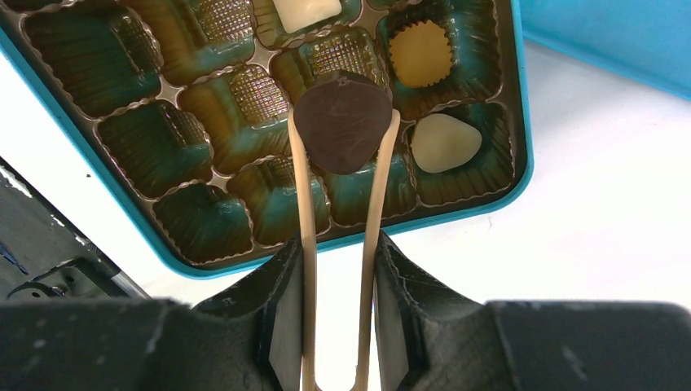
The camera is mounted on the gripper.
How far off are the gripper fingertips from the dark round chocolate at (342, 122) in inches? 2.2 in.
